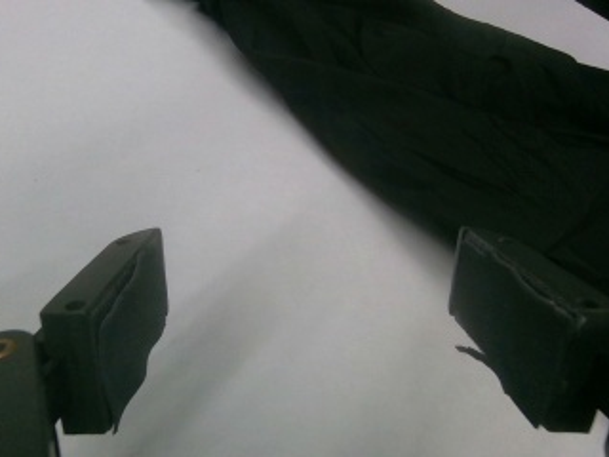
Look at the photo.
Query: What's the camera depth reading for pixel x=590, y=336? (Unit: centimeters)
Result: 6.8 cm
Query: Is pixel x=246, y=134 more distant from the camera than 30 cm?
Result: no
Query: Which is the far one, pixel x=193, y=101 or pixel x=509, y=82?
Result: pixel x=509, y=82
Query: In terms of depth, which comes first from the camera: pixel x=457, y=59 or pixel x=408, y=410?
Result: pixel x=408, y=410
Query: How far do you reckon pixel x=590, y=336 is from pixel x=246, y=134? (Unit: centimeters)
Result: 15.9 cm
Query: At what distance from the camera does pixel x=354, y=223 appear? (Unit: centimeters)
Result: 18.5 cm
